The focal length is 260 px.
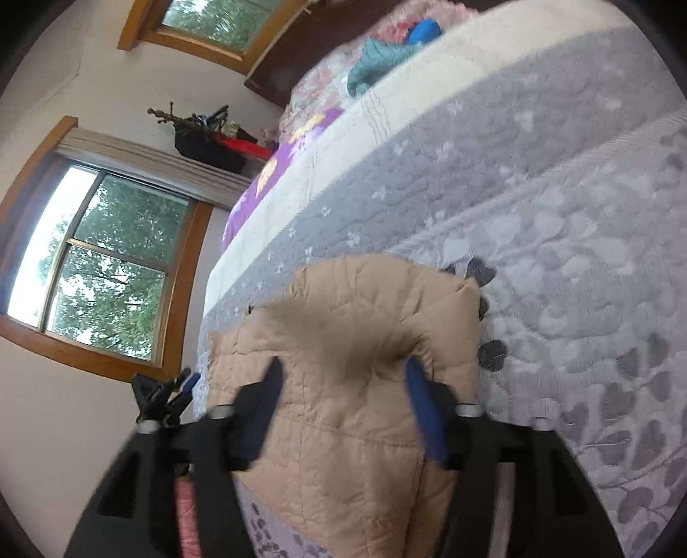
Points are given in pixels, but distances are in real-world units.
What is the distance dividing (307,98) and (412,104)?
1.885 metres

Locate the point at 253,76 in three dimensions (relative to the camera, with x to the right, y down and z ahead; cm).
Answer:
(-84.8, -205.5, 176.7)

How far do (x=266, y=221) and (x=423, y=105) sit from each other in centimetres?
42.8

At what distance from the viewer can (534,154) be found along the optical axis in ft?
0.471

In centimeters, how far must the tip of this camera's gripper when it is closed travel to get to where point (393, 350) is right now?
5.7

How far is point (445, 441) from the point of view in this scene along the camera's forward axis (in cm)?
6.7

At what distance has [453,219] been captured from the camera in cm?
19.9

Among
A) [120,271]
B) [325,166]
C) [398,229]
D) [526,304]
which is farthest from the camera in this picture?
[120,271]

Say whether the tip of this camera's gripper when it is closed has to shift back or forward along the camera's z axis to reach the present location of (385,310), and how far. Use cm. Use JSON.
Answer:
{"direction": "forward", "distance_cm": 6.4}

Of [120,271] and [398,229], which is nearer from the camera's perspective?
[398,229]

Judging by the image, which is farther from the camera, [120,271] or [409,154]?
[120,271]

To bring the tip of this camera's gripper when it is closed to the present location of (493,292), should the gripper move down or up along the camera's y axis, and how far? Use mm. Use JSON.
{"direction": "up", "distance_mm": 37}

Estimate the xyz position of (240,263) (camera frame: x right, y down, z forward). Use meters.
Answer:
(-0.270, -0.077, 0.657)

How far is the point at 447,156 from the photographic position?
0.702ft

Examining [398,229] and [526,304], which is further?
[398,229]

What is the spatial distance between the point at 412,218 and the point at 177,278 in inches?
73.15

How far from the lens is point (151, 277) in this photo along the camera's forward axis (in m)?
1.543

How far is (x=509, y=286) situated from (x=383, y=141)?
0.250 metres

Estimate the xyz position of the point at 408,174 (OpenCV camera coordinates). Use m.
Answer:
(0.069, -0.125, 0.252)

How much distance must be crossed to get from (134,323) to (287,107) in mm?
2182

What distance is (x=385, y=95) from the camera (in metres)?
0.325

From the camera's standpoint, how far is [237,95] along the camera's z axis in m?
1.932

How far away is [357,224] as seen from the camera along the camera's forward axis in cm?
29.9

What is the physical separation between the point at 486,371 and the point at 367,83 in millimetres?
1254

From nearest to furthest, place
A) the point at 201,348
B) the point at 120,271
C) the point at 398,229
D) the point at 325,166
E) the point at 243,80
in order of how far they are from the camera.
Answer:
the point at 398,229, the point at 325,166, the point at 201,348, the point at 120,271, the point at 243,80

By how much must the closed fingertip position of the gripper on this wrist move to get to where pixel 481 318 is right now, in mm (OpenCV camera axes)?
(95, -18, 35)

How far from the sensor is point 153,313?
1502 mm
